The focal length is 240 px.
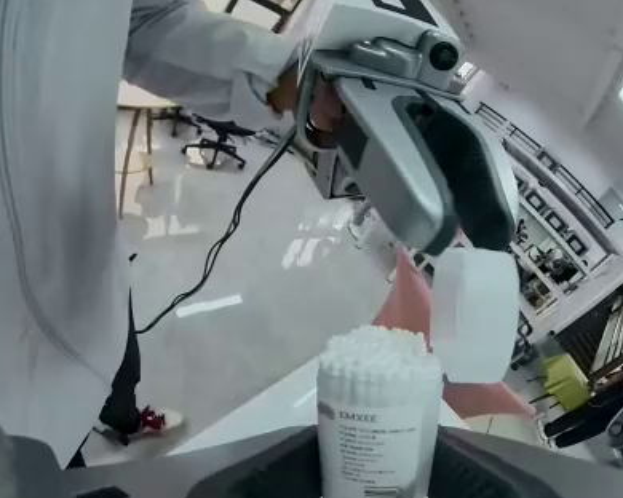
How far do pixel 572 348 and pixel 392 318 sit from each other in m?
6.11

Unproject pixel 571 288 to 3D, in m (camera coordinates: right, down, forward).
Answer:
(3.184, 0.294, 1.927)

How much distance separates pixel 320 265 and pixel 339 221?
0.97 metres

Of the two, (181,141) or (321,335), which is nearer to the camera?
(321,335)

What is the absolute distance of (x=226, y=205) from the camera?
92.41 inches

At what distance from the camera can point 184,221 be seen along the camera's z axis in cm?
197.2

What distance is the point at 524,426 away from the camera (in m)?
1.39

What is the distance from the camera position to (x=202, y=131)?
344.6 centimetres

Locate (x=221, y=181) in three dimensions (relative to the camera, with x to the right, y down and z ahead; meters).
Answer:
(-0.949, -0.721, 2.637)

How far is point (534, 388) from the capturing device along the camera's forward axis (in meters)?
1.94

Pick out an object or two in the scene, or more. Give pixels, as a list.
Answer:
- cotton swab container [376, 439]
- lid [475, 313]
- white swab heads [376, 350]

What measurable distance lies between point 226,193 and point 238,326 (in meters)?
1.48

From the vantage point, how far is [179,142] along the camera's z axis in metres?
2.99

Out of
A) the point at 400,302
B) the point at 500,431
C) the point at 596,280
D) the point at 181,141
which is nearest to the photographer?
the point at 400,302

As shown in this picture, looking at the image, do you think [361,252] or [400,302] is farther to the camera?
[361,252]

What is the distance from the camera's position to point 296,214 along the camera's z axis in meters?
2.72

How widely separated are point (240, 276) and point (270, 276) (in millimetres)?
230

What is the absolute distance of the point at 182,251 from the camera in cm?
173.3
